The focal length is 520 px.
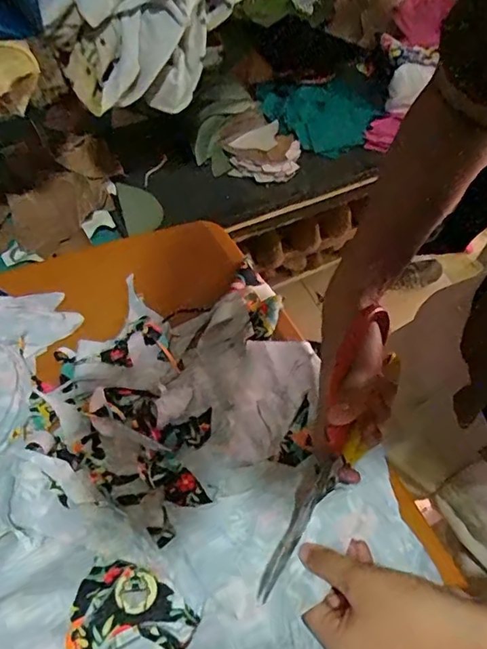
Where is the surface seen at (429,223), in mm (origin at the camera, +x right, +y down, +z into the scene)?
(143, -77, 395)

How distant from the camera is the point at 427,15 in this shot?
0.967 m

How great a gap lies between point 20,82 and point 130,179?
0.908ft

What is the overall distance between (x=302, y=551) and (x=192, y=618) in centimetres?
9.1

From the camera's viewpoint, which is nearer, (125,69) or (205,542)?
(205,542)

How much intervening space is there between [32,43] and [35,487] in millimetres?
378

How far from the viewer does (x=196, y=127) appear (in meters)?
0.748

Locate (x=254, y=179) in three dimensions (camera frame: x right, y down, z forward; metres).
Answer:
(0.016, -0.203, 0.722)

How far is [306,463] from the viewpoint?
423 mm

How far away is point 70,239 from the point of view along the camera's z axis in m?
0.669

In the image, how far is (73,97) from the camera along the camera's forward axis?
804 mm

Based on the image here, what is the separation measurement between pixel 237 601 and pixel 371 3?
3.263 ft

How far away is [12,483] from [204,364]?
6.97 inches

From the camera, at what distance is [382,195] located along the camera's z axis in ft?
1.292

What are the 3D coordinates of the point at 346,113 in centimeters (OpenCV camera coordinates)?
(16.0, -32.7, 79.9)

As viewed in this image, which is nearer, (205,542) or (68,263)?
(205,542)

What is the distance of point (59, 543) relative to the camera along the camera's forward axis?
373 mm

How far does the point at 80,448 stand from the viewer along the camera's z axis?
16.17 inches

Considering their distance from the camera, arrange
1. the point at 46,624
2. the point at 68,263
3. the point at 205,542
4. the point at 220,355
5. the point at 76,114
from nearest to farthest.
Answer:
the point at 46,624
the point at 205,542
the point at 220,355
the point at 68,263
the point at 76,114

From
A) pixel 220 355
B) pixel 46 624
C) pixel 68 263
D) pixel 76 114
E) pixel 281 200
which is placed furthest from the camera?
pixel 76 114

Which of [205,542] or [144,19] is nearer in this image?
[205,542]

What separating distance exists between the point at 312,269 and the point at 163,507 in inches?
34.14

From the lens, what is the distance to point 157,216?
2.322 feet
